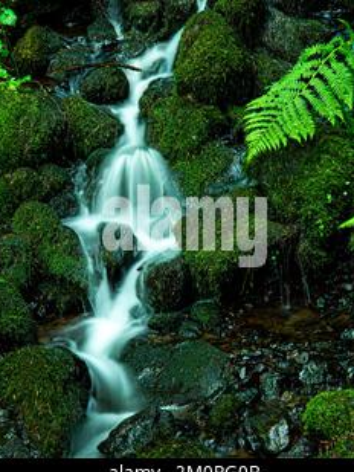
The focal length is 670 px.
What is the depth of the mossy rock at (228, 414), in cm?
496.9
